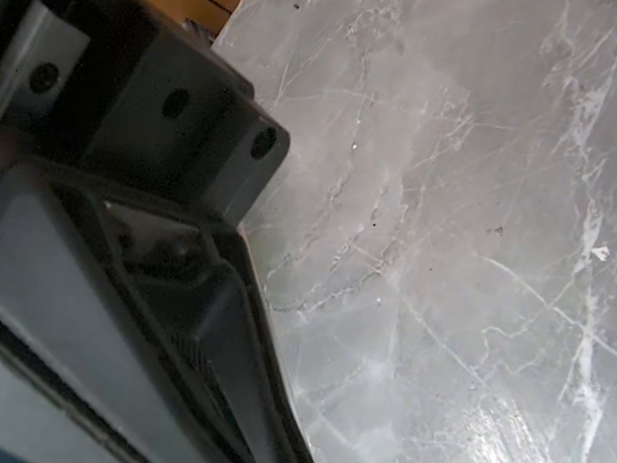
Estimate the true distance between the surface at 352,271 and the surface at 99,344. (Unit: centimeters) Roughly is fine. Return JSON. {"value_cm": 31}
What is the distance between the camera and the surface at 99,344 in centimeters? Roughly is fine. Return JSON. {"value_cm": 10}
From the camera, how far is the surface at 131,19 in centimeters? Roughly is fine. Return JSON. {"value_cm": 12}
How far apart are the surface at 326,89 and the surface at 530,453 in real space, point to point in centimeters? Roughly is fine. Return JSON. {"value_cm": 28}
Determine whether the surface at 352,271 is located at a distance greater than 20 cm from the camera. Return JSON. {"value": true}
Which is farther out, the surface at 547,298 or the surface at 326,89? Return JSON. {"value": "surface at 326,89"}
Checking: how far is the surface at 131,19 from the surface at 547,298 in centimeters? Roughly is fine. Return JSON. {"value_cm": 25}
